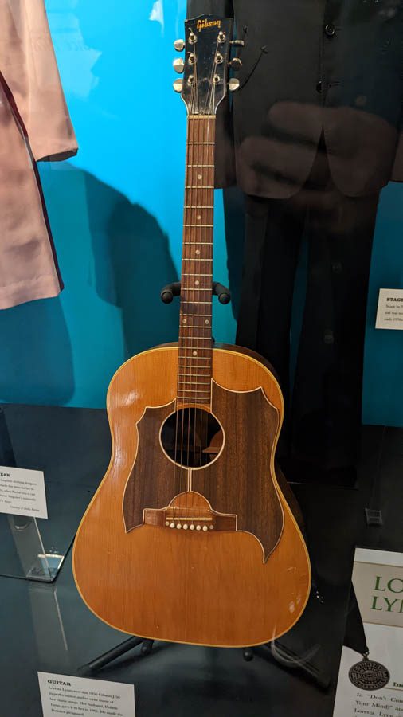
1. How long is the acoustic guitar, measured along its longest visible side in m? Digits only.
1.05
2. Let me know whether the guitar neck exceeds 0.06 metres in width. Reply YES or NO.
NO
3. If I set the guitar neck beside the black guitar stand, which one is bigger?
black guitar stand
